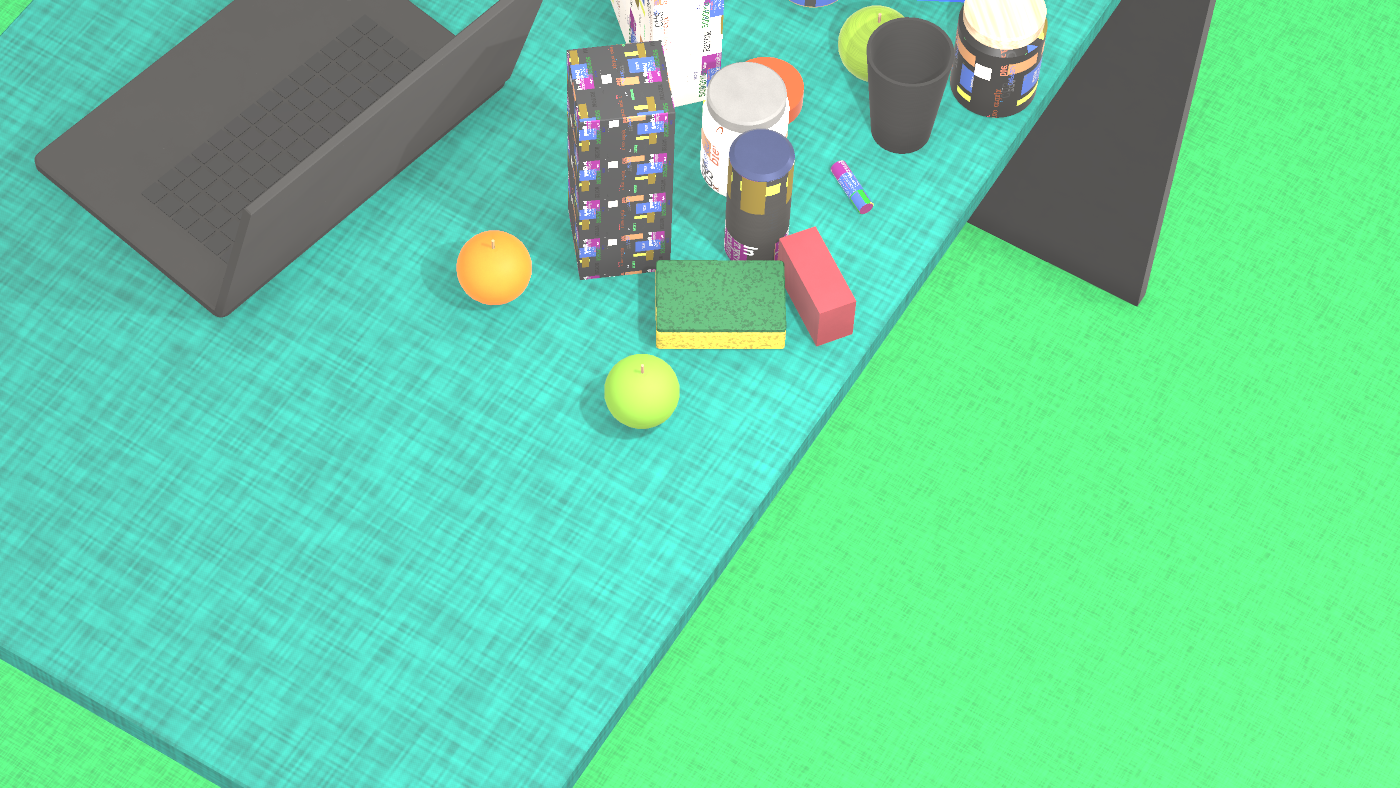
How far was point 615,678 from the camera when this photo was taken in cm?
266.2

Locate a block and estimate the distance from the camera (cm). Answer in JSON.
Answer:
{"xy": [817, 286], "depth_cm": 280.6}

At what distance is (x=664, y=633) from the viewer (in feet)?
8.806

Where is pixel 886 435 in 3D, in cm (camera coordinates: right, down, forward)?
(20.2, 4.5, 374.1)

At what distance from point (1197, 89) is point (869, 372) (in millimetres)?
559

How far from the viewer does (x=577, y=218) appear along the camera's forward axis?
2.808 meters

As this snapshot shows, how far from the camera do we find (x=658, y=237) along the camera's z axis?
2826 mm

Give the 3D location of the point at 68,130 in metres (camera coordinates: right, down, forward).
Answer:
(-0.534, -0.223, 2.916)

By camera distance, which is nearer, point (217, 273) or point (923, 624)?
point (217, 273)

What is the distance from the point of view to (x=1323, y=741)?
139.94 inches

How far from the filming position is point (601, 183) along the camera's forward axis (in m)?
2.751

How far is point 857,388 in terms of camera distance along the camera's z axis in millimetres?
3773

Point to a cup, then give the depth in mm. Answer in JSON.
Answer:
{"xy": [906, 81], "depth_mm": 2939}

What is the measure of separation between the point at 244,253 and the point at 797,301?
458 millimetres

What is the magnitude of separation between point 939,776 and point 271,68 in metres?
1.068

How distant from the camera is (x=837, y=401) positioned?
9.266 feet

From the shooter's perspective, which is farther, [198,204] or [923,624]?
[923,624]

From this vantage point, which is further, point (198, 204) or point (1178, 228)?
point (1178, 228)

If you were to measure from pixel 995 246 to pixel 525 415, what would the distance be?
1.204m
